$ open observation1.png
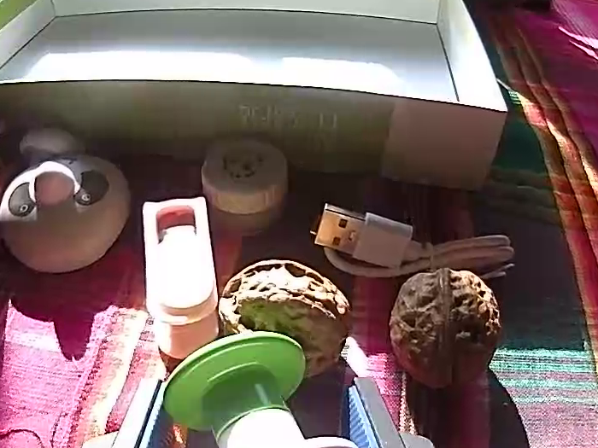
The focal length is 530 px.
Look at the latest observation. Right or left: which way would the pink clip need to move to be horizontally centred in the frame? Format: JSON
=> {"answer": "right"}
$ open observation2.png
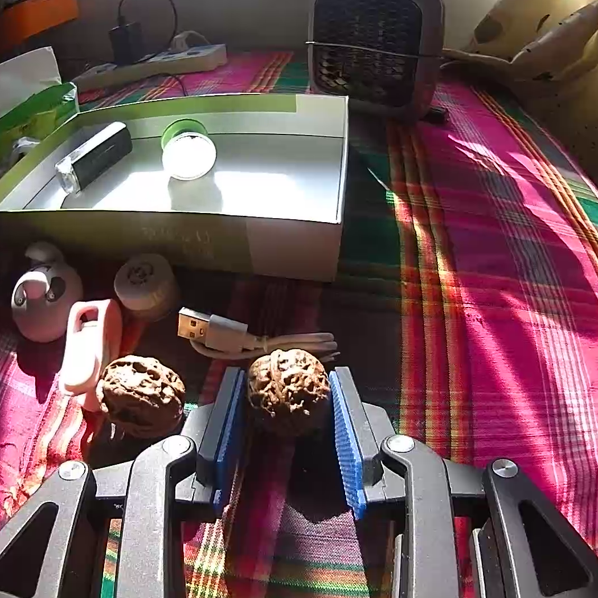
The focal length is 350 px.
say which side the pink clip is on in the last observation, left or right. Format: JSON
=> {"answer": "left"}
